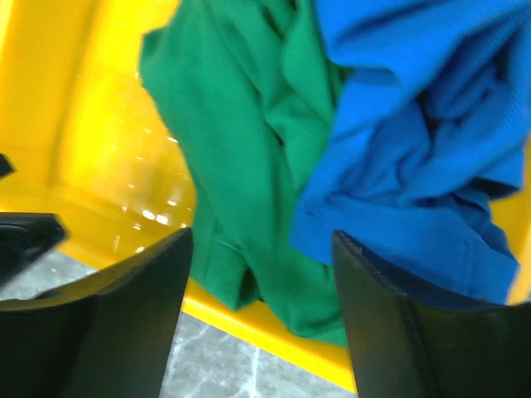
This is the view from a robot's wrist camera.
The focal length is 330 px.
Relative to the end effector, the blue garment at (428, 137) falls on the right.
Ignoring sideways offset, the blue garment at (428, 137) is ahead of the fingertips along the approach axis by 5 centimetres.
